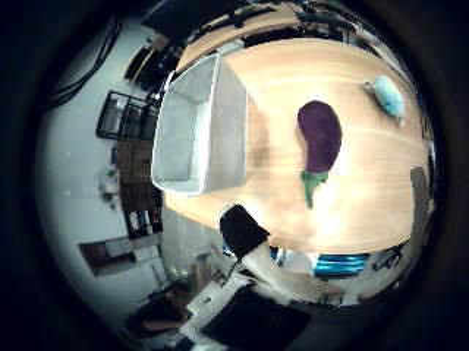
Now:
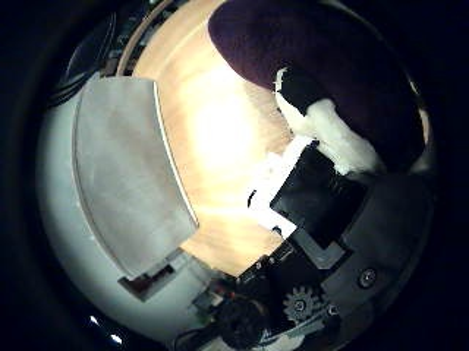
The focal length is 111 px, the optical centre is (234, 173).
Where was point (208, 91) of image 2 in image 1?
[286, 116]
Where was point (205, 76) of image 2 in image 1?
[286, 109]
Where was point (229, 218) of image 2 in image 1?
[275, 174]
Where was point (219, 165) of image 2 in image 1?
[281, 146]
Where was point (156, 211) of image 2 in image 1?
[236, 156]
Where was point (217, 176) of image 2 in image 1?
[278, 150]
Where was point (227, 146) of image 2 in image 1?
[289, 139]
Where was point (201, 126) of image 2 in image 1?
[278, 127]
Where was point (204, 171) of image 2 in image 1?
[270, 147]
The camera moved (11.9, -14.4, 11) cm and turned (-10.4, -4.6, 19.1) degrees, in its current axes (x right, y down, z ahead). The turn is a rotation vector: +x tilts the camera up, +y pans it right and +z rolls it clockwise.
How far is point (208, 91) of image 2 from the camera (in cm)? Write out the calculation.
In image 1: (286, 116)
Lens distortion: too large to triangulate
Depth by eye ≈ 10.0 cm
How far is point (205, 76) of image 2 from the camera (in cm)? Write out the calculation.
In image 1: (286, 109)
Lens distortion: too large to triangulate
Depth by eye ≈ 9.5 cm
